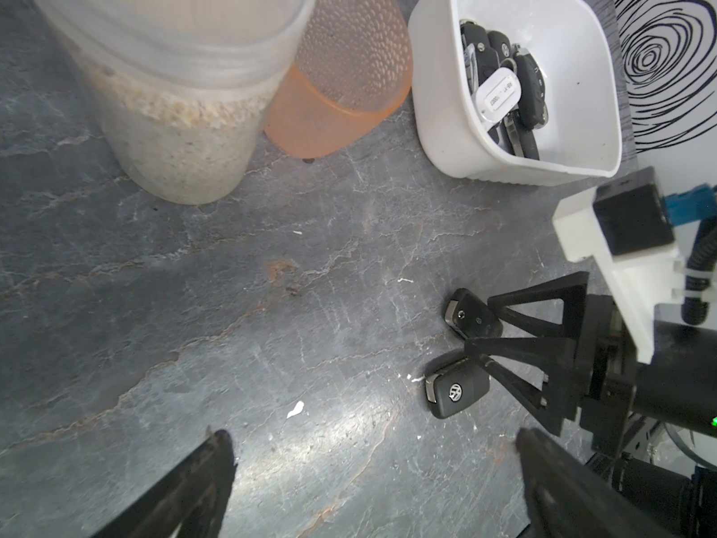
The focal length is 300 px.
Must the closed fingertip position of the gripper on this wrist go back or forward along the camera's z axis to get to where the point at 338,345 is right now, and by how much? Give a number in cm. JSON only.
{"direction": "forward", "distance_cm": 11.2}

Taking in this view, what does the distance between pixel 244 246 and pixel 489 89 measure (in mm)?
220

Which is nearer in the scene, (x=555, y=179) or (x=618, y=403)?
(x=618, y=403)

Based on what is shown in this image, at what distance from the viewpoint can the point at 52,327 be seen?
0.14m

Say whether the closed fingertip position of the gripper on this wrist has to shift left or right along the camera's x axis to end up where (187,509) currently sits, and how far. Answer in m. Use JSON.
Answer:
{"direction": "left", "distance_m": 0.046}

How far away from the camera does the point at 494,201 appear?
298 mm

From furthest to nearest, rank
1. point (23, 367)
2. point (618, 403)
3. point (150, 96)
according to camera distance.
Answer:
point (618, 403), point (23, 367), point (150, 96)

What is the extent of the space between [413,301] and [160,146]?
0.606 feet

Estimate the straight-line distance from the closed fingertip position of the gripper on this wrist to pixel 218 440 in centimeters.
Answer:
4.7

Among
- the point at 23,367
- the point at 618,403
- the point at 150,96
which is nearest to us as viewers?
the point at 150,96

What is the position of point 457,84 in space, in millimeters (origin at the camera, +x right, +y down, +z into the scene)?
(66, -114, 197)

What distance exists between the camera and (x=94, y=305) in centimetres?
15.0

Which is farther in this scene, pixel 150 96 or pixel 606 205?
pixel 606 205

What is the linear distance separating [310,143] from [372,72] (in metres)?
0.05

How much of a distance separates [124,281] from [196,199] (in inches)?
2.01

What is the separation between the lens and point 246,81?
0.08 meters

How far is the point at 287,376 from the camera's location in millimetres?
189

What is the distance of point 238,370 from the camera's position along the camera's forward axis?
6.95 inches

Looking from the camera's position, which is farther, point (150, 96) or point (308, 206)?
point (308, 206)

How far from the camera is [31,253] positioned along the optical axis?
5.57 inches

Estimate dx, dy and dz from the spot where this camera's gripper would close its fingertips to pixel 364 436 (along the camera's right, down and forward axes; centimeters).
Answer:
(0.0, 5.9, 11.6)

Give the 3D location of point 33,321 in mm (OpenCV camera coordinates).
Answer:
(-142, 22, 140)

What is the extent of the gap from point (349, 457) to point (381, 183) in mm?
186

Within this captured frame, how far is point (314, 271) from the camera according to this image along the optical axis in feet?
0.67

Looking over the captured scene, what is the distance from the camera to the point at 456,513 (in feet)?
0.80

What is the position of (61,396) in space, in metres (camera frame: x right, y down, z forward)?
(-0.133, 0.054, 0.142)

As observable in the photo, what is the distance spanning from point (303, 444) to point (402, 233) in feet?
0.51
